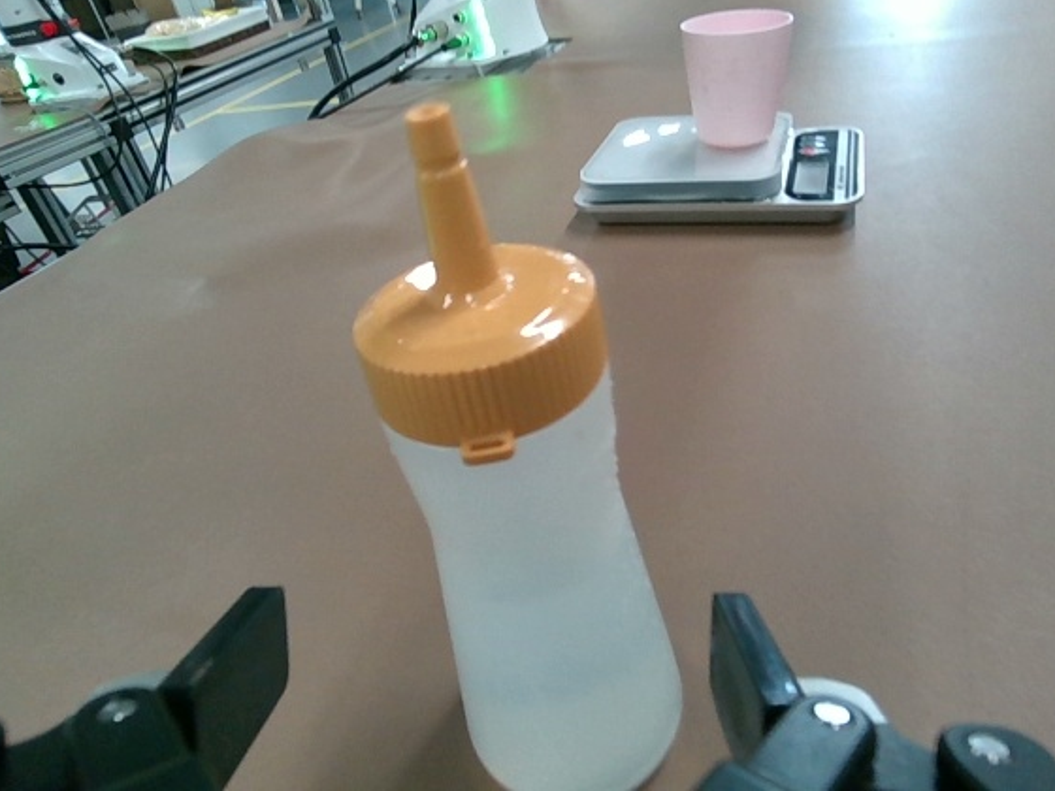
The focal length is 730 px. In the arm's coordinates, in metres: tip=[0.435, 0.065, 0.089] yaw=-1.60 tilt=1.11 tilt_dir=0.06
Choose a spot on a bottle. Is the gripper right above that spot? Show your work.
Bottle: pixel (483, 343)
Going straight down, the gripper lands at: (505, 607)
Offset right in the picture: about 0.010 m (as if seen from straight overhead; perspective puts the point's pixel left of the landing spot)
Offset up in the picture: about 0.011 m
Picture right, in the arm's axes = (cos(yaw), sin(yaw)) = (cos(-1.60), sin(-1.60)) = (-0.029, -1.000)
Picture up, in the arm's axes = (-sin(yaw), cos(yaw)) = (1.000, -0.029)
Move = offset right * picture right + offset up * picture up = 0.010 * (-0.029, -1.000) + 0.011 * (1.000, -0.029) = (0.011, -0.010) m
Goal = tip + move = (0.435, 0.065) + (0.011, -0.010) = (0.446, 0.055) m
Length of the move = sqrt(0.011^2 + (-0.010)^2) = 0.015 m
Lined up (within 0.02 m)? 0.015 < 0.02, so yes
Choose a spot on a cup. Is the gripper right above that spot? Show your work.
Cup: pixel (733, 48)
Going straight down, the gripper lands at: (505, 607)
Offset right in the picture: about 0.142 m
Offset up in the picture: about 0.405 m
Picture right, in the arm's axes = (cos(yaw), sin(yaw)) = (cos(-1.60), sin(-1.60)) = (-0.029, -1.000)
Picture up, in the arm's axes = (-sin(yaw), cos(yaw)) = (1.000, -0.029)
Move = offset right * picture right + offset up * picture up = 0.142 * (-0.029, -1.000) + 0.405 * (1.000, -0.029) = (0.401, -0.154) m
Goal = tip + move = (0.435, 0.065) + (0.401, -0.154) = (0.836, -0.089) m
Length of the move = sqrt(0.401^2 + (-0.154)^2) = 0.430 m
Lined up (within 0.02 m)? 0.430 >= 0.02, so no
